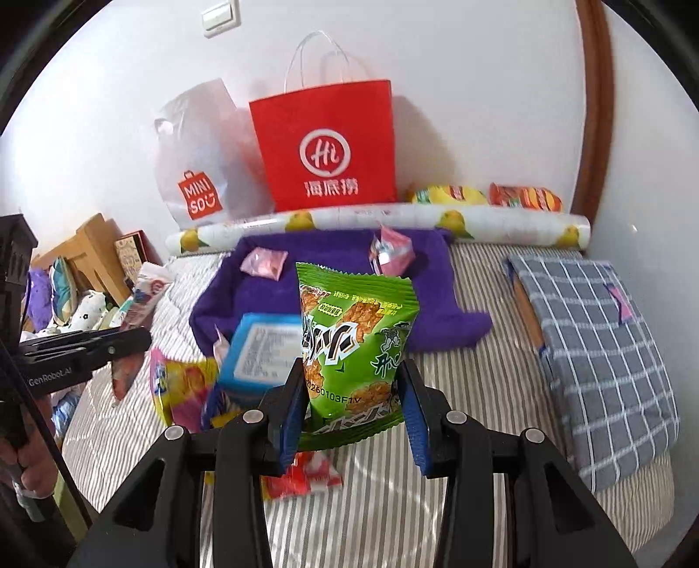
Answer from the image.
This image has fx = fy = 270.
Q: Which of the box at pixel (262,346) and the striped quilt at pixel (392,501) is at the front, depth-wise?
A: striped quilt
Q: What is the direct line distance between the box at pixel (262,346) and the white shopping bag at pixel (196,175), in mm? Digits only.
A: 370
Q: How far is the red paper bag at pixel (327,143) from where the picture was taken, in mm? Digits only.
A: 377
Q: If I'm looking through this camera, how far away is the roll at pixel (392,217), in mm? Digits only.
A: 407
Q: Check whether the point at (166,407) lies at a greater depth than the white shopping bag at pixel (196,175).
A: No
